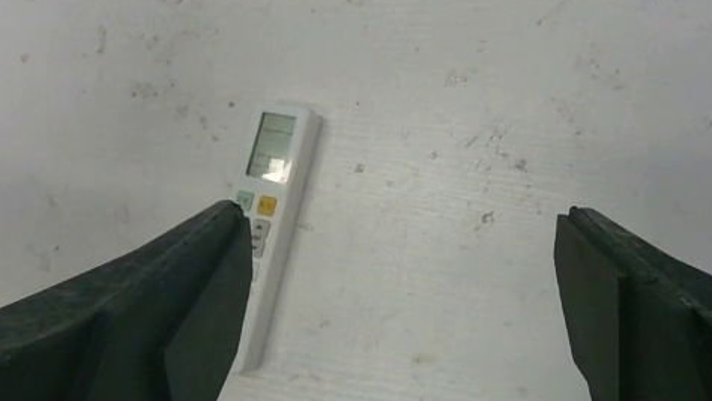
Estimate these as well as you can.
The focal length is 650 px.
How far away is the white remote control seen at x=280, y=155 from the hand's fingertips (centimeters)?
23.4 centimeters
